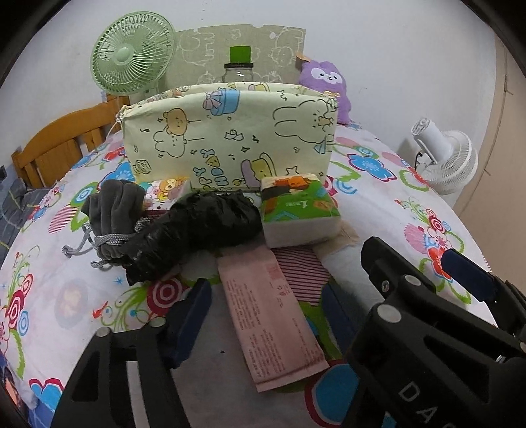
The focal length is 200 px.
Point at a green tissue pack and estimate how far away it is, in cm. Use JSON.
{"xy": [295, 206], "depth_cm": 13.6}
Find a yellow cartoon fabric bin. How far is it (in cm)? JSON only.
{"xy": [230, 138], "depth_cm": 15.2}
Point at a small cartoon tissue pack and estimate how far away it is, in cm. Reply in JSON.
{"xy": [168, 194], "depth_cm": 15.5}
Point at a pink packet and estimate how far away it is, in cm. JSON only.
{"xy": [269, 316], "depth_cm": 10.3}
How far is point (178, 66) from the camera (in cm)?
41.3
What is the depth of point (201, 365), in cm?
8.8
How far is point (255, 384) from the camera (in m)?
0.079
